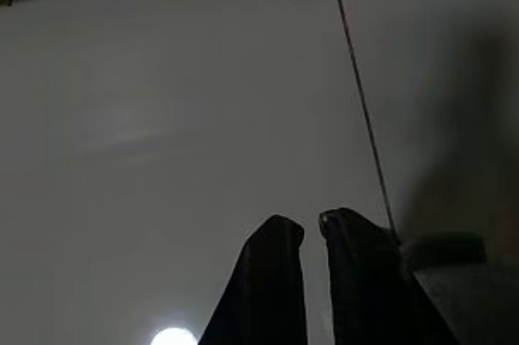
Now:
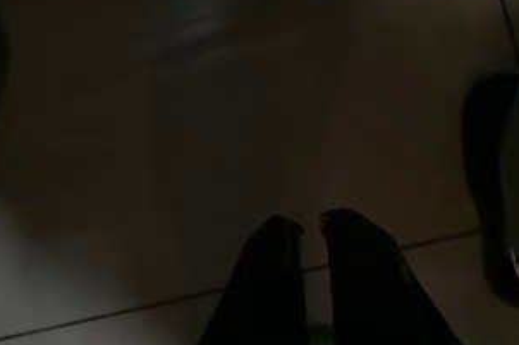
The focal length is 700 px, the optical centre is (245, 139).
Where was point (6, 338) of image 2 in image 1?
out of view
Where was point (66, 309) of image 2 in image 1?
out of view
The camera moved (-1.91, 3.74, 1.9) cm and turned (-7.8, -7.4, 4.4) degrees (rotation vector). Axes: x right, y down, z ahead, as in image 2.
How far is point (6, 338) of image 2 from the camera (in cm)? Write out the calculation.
Match in image 1: out of view, so can't triangulate
Depth ≈ 68.9 cm
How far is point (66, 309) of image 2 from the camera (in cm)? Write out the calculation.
Match in image 1: out of view, so can't triangulate
Depth ≈ 67.5 cm
